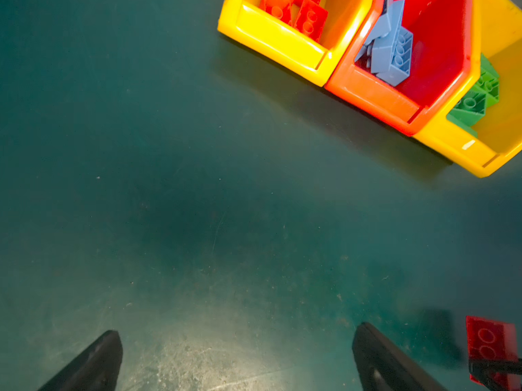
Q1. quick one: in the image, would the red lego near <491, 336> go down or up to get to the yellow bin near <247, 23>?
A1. up

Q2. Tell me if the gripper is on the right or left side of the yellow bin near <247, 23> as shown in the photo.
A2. left

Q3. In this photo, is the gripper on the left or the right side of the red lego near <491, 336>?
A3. left

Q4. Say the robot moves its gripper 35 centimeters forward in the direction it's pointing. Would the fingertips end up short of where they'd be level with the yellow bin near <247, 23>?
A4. No

